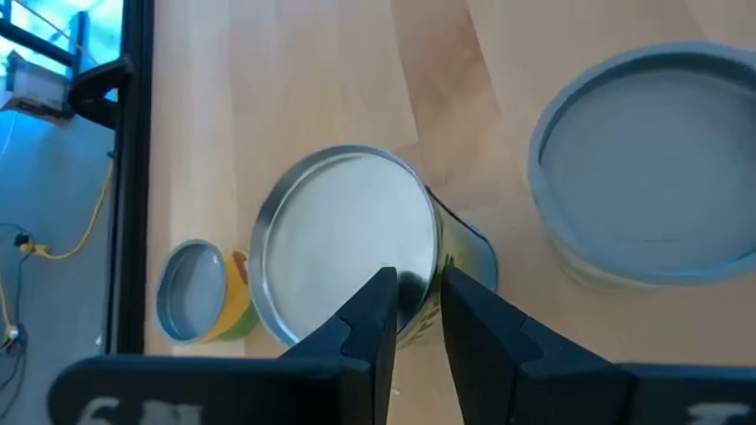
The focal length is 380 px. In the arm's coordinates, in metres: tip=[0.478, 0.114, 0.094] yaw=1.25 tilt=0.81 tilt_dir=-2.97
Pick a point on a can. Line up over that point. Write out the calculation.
Can: at (206, 313)
Spot straight below the gripper: (416, 283)
Gap right in the image ≈ -0.160 m
Gap up in the image ≈ 0.004 m
Image right, in the arm's axes = (cos(yaw), sin(yaw)) = (cos(1.25), sin(1.25)) = (0.315, 0.949)
Image up, in the arm's axes = (-sin(yaw), cos(yaw)) = (-0.949, 0.315)
Move = gap right * image right + gap up * image up = -0.160 * (0.315, 0.949) + 0.004 * (-0.949, 0.315) = (-0.054, -0.151) m
New position = tip + move = (0.478, 0.114) + (-0.054, -0.151) = (0.424, -0.037) m
Distance to move = sqrt((-0.054)^2 + (-0.151)^2) = 0.160 m
Already lined up (within 0.02 m)? 0.160 >= 0.02, so no
